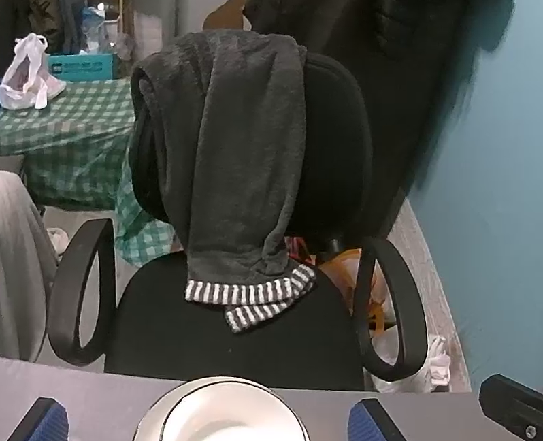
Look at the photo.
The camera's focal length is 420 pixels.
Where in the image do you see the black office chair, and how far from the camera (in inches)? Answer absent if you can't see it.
x=208, y=347, 28 inches
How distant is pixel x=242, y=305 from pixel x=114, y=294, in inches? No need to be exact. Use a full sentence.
The distance from pixel x=114, y=294 to pixel x=242, y=305 is 10 inches.
